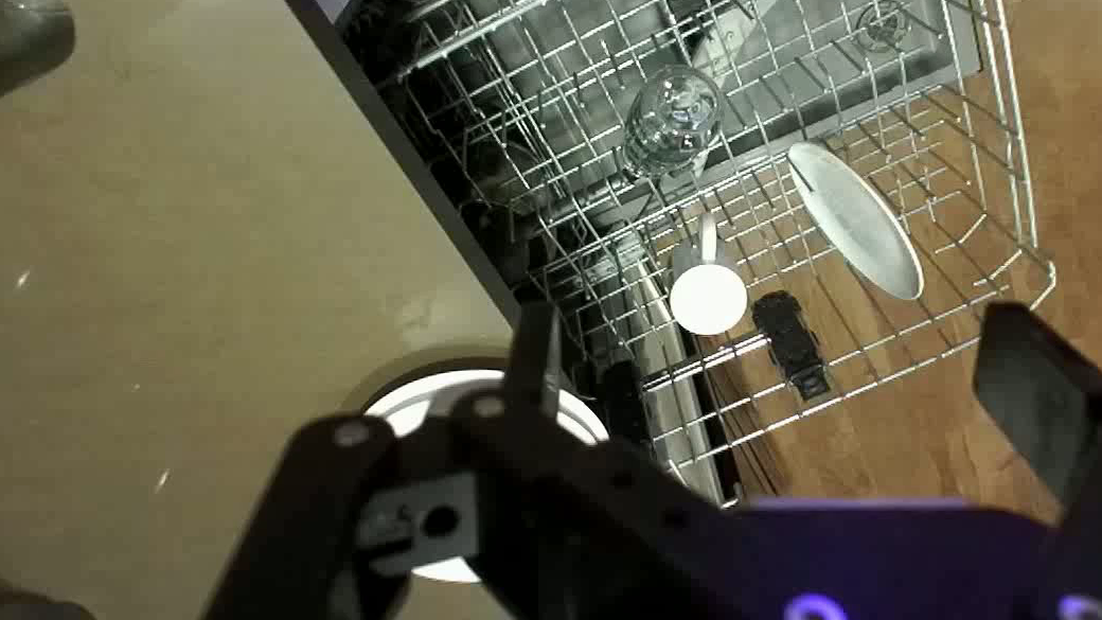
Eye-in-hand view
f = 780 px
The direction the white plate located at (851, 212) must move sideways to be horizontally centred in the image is left.
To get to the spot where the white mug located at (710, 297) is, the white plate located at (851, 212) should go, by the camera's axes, 145 millimetres to the left, 89 millimetres down and 11 millimetres forward.
